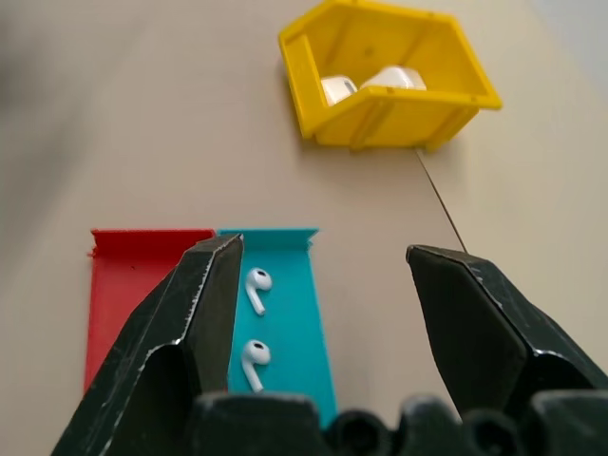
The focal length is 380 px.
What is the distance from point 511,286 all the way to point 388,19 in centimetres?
35.4

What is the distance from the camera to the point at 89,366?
206 mm

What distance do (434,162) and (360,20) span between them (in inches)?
6.04

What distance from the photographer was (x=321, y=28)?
34.2 cm

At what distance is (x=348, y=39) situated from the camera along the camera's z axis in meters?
0.359

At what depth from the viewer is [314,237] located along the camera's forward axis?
0.289m

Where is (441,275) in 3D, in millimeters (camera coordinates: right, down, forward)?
(32, 11, 84)

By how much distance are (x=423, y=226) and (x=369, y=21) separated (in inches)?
7.77

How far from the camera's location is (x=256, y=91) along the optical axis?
1.130 ft

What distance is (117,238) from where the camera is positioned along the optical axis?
0.760ft

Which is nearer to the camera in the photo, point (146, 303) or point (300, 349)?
point (146, 303)

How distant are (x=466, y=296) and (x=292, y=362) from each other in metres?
0.187

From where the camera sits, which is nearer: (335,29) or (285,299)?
(285,299)

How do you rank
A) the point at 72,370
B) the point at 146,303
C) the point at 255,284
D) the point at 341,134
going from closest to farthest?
the point at 146,303, the point at 72,370, the point at 255,284, the point at 341,134

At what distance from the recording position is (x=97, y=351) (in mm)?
210

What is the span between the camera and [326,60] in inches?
14.65

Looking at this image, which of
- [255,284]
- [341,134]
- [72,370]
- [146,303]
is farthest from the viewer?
[341,134]

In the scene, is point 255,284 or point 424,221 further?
point 424,221

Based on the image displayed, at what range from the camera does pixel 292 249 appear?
0.276 m

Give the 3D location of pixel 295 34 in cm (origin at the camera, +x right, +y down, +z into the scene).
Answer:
(-0.3, -17.5, 33.8)

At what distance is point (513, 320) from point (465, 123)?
32.5cm

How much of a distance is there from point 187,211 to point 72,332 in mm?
104

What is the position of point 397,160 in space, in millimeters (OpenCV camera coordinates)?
(95, -65, 363)
